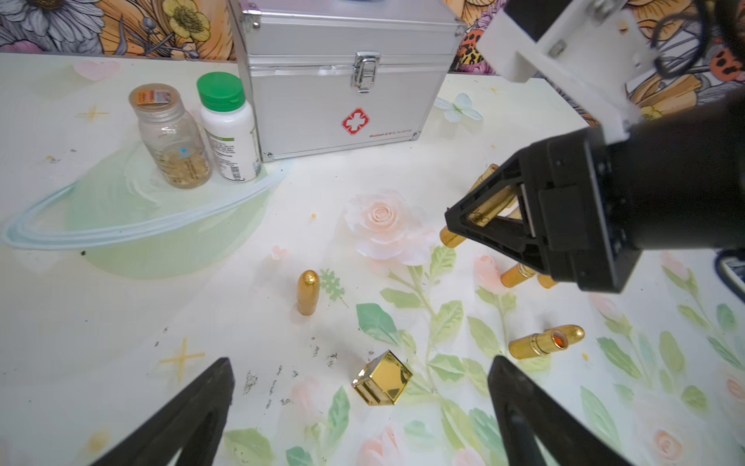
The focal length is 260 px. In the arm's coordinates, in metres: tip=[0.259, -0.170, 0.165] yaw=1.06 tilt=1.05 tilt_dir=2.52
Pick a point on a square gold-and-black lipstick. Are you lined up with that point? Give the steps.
Square gold-and-black lipstick: at (381, 377)
Going straight down, the gripper lands at: (330, 392)
Gap right in the picture ≈ 0.029 m
Gap up in the picture ≈ 0.006 m
Picture right, in the arm's axes = (cos(yaw), sin(yaw)) = (cos(1.06), sin(1.06)) = (0.489, 0.872)
Picture up, in the arm's axes = (-sin(yaw), cos(yaw)) = (-0.872, 0.489)
Move = gap right × picture right + gap up × picture up = 0.029 × (0.489, 0.872) + 0.006 × (-0.872, 0.489) = (0.009, 0.028) m
New position = tip + move = (0.259, -0.170) + (0.009, 0.028) = (0.268, -0.142) m
Distance to move = √(0.009² + 0.028²) = 0.029 m
Lined up (within 0.02 m)? 0.029 ≥ 0.02, so no
